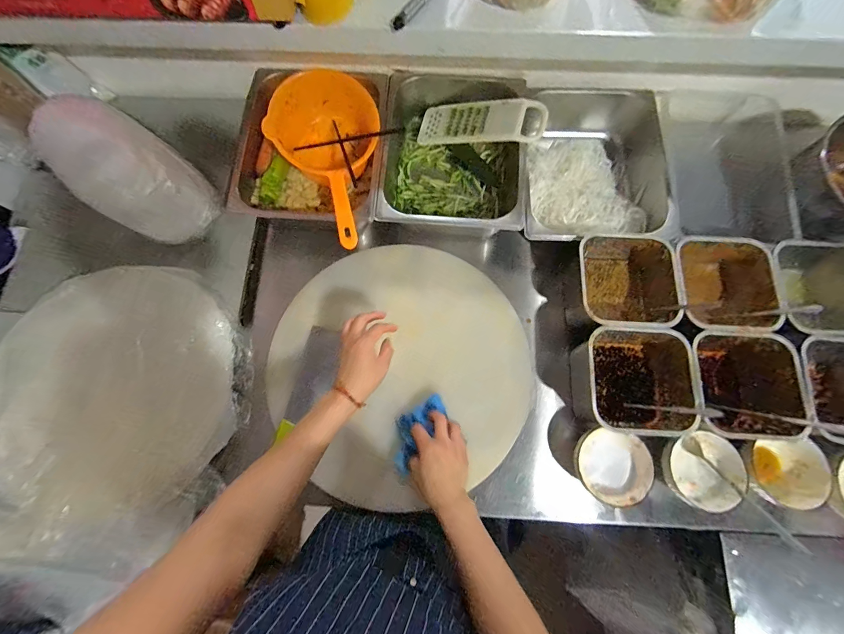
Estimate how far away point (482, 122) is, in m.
0.68
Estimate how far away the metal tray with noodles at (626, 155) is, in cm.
69.2
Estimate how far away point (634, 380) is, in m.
0.53
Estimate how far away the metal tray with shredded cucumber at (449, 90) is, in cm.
69.8
